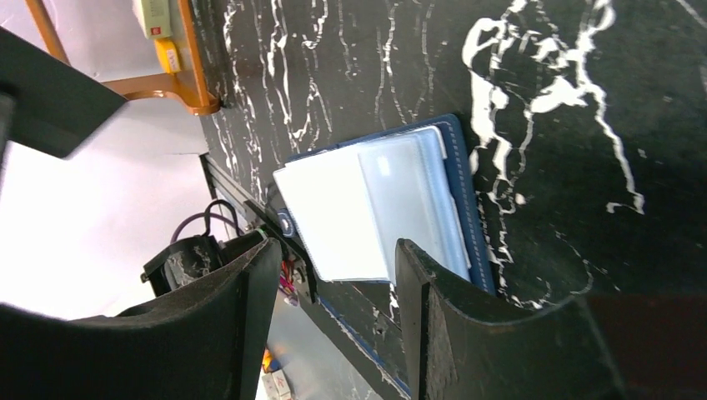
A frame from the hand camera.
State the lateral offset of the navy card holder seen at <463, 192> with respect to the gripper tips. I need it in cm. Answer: Right by 6.0 cm
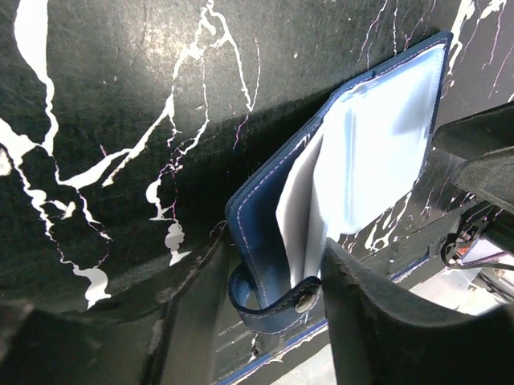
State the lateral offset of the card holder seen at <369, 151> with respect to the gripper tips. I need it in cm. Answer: Right by 5.0 cm
